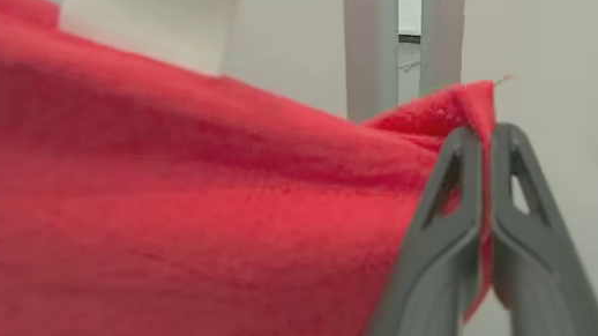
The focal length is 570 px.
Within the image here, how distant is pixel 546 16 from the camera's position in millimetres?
357

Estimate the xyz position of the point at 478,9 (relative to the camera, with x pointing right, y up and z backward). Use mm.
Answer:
(121, 108, -373)

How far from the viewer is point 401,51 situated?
411 mm

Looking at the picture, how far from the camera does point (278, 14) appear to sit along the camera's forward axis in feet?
1.370

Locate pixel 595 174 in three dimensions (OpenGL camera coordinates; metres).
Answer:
(0.219, -0.009, -0.396)

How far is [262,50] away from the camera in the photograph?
0.434 m

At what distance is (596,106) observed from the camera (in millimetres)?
373

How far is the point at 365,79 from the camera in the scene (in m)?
0.421

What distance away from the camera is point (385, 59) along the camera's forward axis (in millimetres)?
413

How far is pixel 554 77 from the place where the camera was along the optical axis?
0.374 m

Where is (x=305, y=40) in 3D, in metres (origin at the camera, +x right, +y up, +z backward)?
(0.004, 0.091, -0.421)

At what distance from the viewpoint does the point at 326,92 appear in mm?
435
